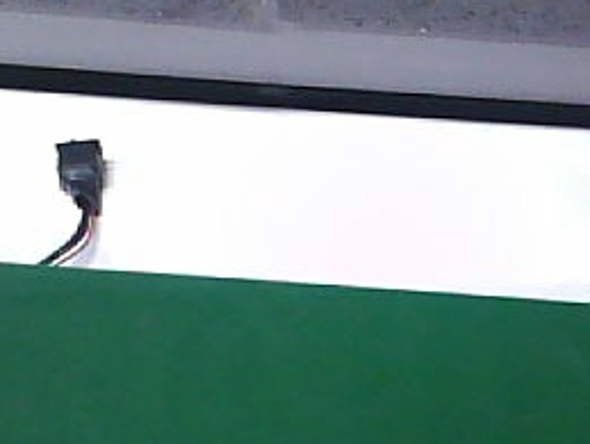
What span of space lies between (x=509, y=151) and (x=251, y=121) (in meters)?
0.13

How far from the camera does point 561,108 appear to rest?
0.55 meters

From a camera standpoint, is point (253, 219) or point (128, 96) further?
point (128, 96)

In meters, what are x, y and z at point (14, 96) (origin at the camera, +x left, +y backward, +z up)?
(0.143, -0.588, 0.064)

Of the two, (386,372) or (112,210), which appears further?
(112,210)

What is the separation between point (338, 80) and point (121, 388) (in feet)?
0.82

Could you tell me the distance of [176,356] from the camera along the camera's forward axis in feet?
1.23

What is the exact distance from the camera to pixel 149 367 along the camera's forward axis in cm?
37.1

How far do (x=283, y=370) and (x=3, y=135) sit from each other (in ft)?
0.86

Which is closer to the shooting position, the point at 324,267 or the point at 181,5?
the point at 324,267

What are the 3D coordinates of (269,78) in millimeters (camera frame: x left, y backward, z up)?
(12, -573, 72)

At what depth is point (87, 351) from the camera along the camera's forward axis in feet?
1.24

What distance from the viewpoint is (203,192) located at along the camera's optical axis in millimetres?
532

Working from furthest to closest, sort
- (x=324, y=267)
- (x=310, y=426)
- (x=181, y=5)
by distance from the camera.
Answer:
(x=181, y=5)
(x=324, y=267)
(x=310, y=426)

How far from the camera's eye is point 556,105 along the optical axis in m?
0.56

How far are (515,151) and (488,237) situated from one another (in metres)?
0.06

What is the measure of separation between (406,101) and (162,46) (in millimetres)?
124

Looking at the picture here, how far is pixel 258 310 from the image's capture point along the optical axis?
385 millimetres

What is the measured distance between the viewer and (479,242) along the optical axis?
499 millimetres

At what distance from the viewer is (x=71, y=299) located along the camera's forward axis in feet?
1.29

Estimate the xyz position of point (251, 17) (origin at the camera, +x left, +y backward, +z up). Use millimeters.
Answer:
(20, -527, 95)

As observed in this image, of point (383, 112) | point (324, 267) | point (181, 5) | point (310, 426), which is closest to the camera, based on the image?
point (310, 426)

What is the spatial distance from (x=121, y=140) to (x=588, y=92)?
0.755 feet
